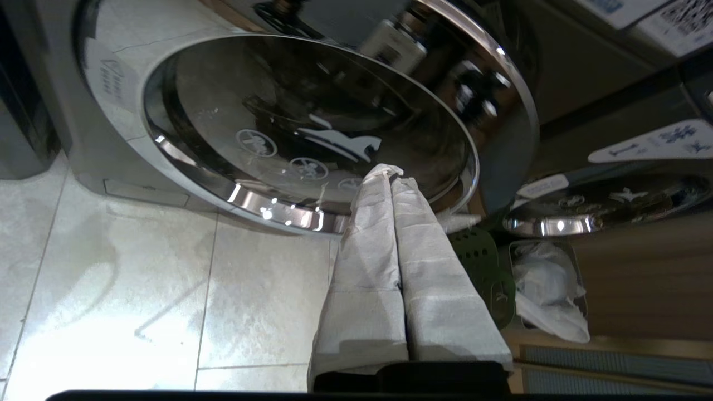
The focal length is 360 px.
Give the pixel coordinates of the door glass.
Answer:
(278, 111)

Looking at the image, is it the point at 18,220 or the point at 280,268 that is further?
the point at 280,268

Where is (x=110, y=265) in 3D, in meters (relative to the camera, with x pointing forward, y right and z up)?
(0.847, -0.573, -0.149)

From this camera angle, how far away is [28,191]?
809 millimetres

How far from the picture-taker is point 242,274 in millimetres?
999

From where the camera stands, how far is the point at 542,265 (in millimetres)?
929

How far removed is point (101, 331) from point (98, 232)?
224 millimetres

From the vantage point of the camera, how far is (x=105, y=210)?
2.852 feet

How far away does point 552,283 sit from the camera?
3.000 ft

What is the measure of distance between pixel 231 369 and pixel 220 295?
186 millimetres

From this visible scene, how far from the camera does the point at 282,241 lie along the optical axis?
42.75 inches

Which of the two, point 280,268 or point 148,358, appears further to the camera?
point 280,268

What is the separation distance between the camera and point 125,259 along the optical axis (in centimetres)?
86.6

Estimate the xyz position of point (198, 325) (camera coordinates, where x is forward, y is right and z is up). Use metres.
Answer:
(0.905, -0.391, -0.307)

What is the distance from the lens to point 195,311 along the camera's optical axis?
91.0 cm

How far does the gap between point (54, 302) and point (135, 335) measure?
17.4cm

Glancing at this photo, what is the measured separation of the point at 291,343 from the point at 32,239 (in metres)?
0.645
